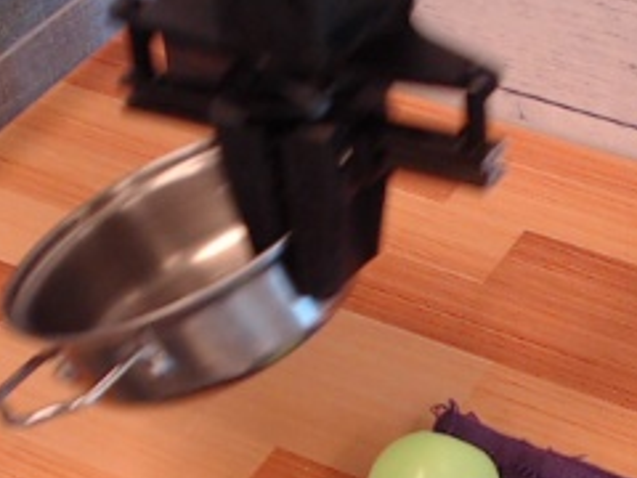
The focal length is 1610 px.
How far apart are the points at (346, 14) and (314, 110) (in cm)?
2.7
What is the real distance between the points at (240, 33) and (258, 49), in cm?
0.6
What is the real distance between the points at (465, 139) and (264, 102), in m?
0.055
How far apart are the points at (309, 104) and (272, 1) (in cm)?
3.4
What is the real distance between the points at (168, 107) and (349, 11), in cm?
6.0
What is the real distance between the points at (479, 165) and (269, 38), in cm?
5.5
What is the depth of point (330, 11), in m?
0.361
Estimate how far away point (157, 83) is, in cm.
39.8
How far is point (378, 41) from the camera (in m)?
0.372
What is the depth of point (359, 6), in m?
0.372
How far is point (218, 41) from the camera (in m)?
0.374
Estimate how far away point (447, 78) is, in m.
0.356
